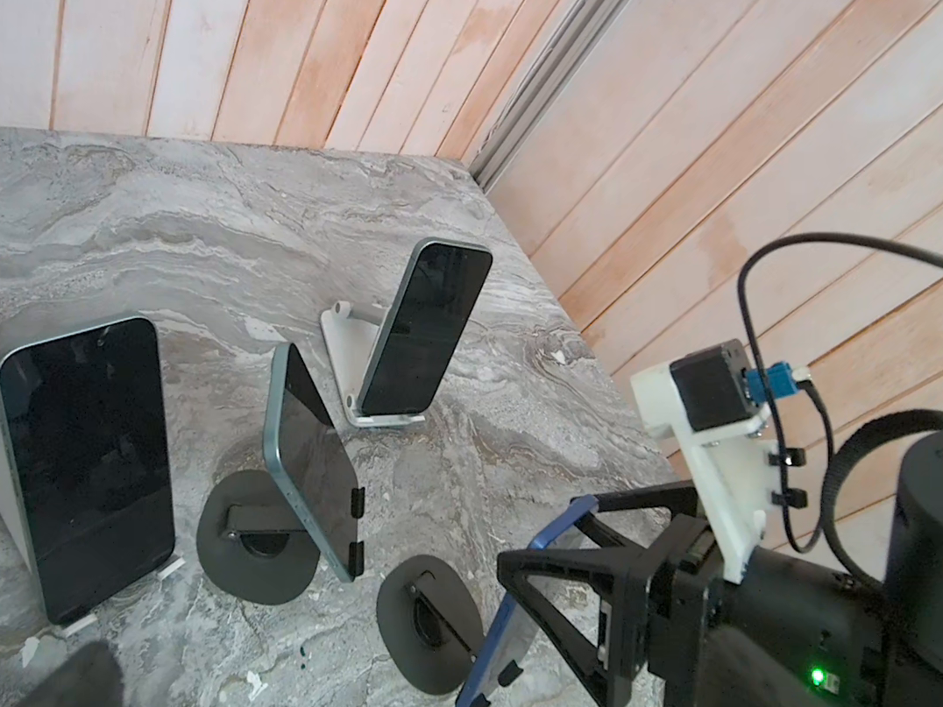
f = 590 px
Comparing the phone seen at x=79, y=386 with the white stand seen at x=348, y=321, the fingertips are nearer to the phone.
Measured from the fingertips, the black round-based stand seen at x=260, y=554 is 31 centimeters away.
